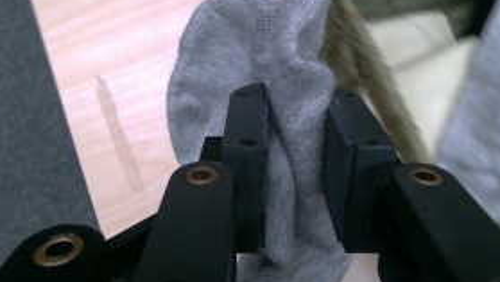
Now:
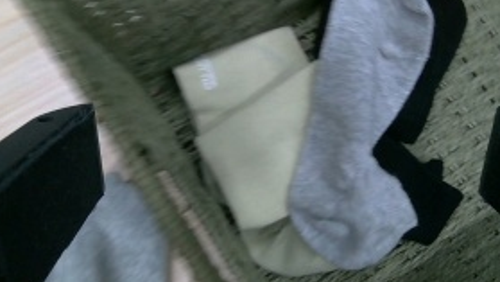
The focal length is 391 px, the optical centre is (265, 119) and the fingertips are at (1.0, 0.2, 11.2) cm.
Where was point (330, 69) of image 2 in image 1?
[496, 43]
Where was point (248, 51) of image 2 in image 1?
[404, 25]
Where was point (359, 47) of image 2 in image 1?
out of view
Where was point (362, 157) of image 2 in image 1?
out of view
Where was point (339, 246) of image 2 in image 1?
[485, 197]
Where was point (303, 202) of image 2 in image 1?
[454, 154]
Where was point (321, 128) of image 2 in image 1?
[478, 94]
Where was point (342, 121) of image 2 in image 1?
out of view
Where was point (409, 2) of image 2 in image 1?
out of view
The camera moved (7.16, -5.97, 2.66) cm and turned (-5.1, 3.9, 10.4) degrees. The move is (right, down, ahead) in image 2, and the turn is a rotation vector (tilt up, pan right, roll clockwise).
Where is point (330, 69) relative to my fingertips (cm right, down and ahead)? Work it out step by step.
In image 1: (496, 43)
Lens distortion: small
Corrected for the turn = (496, 43) rotated by (5.1, -3.9, -10.4) degrees = (447, -28)
Disparity in x = 447 − 330 = 117 px
Pixels from centre = 447 − 265 = 182 px
Depth = (focal length × move right − pixels from centre × move ahead) ÷ disparity = (391 × 7.16 − 182 × 2.66) ÷ 117 = (2799.56 − 484.12) ÷ 117 = 2315.44 ÷ 117 = 19.8 cm
Right of the camera = (x − centre x) × depth ÷ focal length = (330 − 265) × 19.8 ÷ 391 = 3.3 cm
Down from the camera = (y − centre y) × depth ÷ focal length = (69 − 119) × 19.8 ÷ 391 = -2.5 cm
Offset = (right, down, depth) − fingertips = (3.3, -2.5, 19.8) − (1.0, 0.2, 11.2) = (2.3, -2.7, 8.6) cm
If I closed now, would that point be between the fingertips? no
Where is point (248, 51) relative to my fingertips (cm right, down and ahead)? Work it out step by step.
In image 1: (404, 25)
Lens distortion: small
Corrected for the turn = (404, 25) rotated by (5.1, -3.9, -10.4) degrees = (356, -32)
Disparity in x = 356 − 248 = 108 px
Pixels from centre = 356 − 265 = 91 px
Depth = (focal length × move right − pixels from centre × move ahead) ÷ disparity = (391 × 7.16 − 91 × 2.66) ÷ 108 = (2799.56 − 242.06) ÷ 108 = 2557.5 ÷ 108 = 23.7 cm
Right of the camera = (x − centre x) × depth ÷ focal length = (248 − 265) × 23.7 ÷ 391 = -1.0 cm
Down from the camera = (y − centre y) × depth ÷ focal length = (51 − 119) × 23.7 ÷ 391 = -4.1 cm
Offset = (right, down, depth) − fingertips = (-1.0, -4.1, 23.7) − (1.0, 0.2, 11.2) = (-2.0, -4.3, 12.5) cm
If I closed now, would that point be between the fingertips? no
